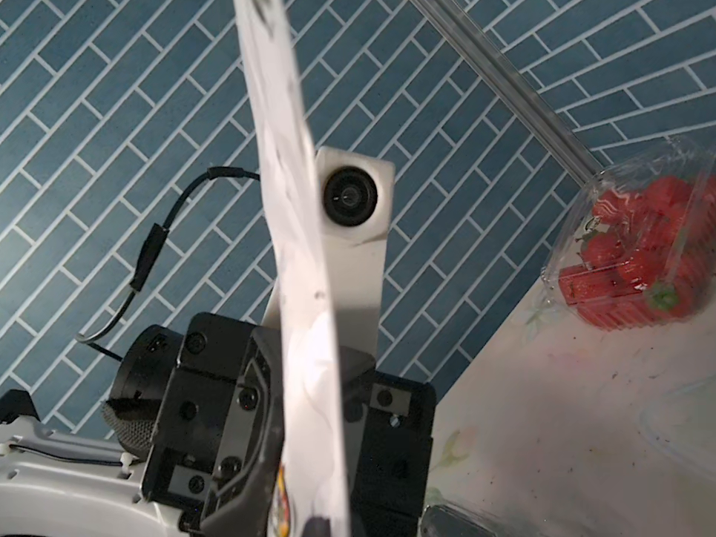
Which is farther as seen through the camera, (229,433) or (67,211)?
(67,211)

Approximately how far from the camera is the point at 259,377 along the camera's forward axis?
189 millimetres

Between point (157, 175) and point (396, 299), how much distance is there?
0.395m

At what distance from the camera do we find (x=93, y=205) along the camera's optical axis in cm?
67.0

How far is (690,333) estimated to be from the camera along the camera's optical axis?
0.500 m

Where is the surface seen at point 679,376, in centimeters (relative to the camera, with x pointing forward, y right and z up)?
(47.7, 28.6, -8.9)

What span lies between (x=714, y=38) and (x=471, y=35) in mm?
321

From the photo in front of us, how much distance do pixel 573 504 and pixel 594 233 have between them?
28.1cm

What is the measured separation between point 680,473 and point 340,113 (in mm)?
559

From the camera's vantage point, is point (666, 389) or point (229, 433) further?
point (666, 389)

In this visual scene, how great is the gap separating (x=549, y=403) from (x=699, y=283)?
0.185 metres

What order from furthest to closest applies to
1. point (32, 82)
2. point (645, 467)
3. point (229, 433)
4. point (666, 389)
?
point (32, 82) > point (666, 389) > point (645, 467) > point (229, 433)

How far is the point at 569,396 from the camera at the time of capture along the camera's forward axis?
56.3cm

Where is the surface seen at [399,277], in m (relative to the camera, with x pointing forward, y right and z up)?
(0.786, 0.062, -0.012)

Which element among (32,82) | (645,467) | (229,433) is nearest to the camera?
(229,433)

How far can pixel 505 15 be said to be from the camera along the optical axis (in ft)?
2.278

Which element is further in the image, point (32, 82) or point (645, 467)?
point (32, 82)

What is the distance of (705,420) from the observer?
0.432 m

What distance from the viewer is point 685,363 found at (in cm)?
48.2

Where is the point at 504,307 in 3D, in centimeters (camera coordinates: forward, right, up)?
(82.5, 23.1, -5.7)

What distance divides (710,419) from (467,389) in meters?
0.322

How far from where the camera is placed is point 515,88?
78.0cm

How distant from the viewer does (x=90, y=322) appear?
2.241 ft
